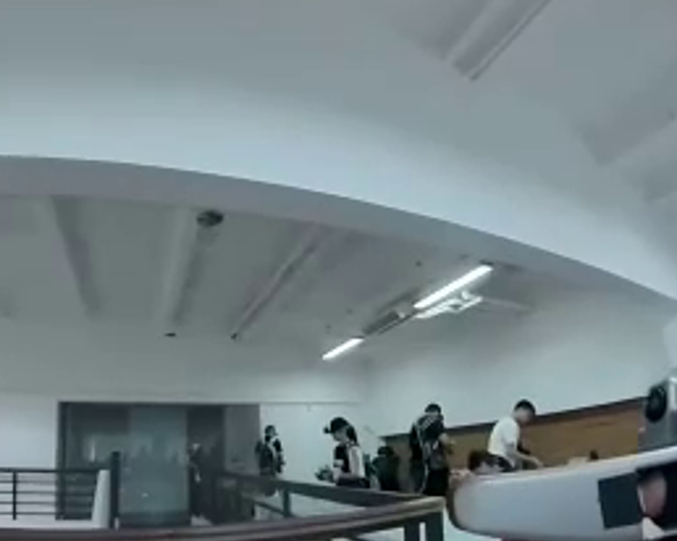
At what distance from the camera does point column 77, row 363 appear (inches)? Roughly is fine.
206 inches
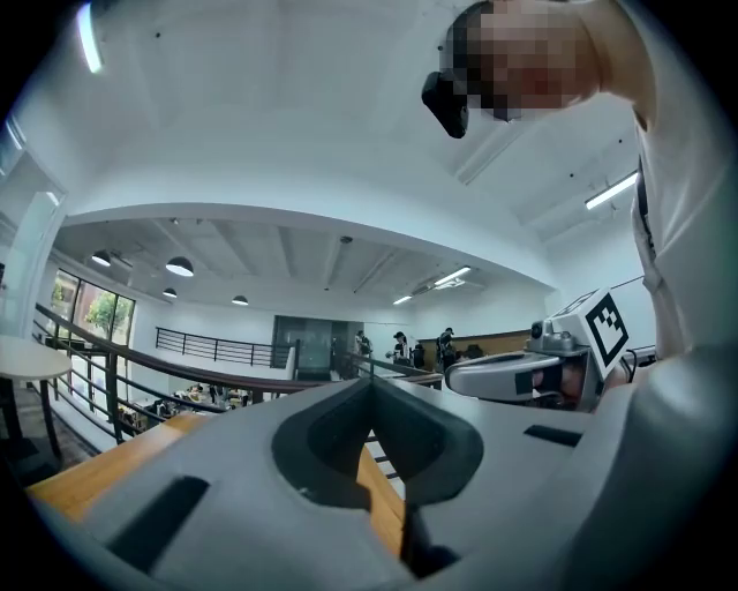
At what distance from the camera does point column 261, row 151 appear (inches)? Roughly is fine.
49 inches
